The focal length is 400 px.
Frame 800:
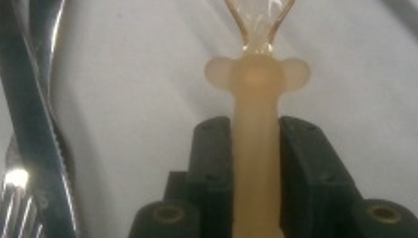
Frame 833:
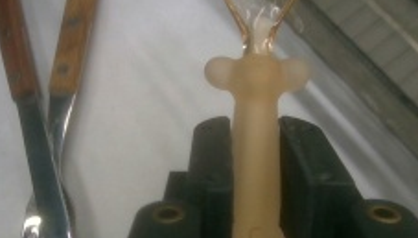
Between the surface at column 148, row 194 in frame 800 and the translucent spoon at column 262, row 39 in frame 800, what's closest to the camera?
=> The translucent spoon at column 262, row 39 in frame 800 sits closer.
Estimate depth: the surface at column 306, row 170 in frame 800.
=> About 0.071 meters.
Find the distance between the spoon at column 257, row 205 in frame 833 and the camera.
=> The spoon at column 257, row 205 in frame 833 sits about 0.082 meters away.
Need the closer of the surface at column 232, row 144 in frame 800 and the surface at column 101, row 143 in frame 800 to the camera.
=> That's the surface at column 232, row 144 in frame 800.
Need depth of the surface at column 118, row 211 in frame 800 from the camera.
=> The camera is 0.130 meters from the surface at column 118, row 211 in frame 800.
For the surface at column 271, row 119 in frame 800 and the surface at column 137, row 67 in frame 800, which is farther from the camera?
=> That's the surface at column 137, row 67 in frame 800.
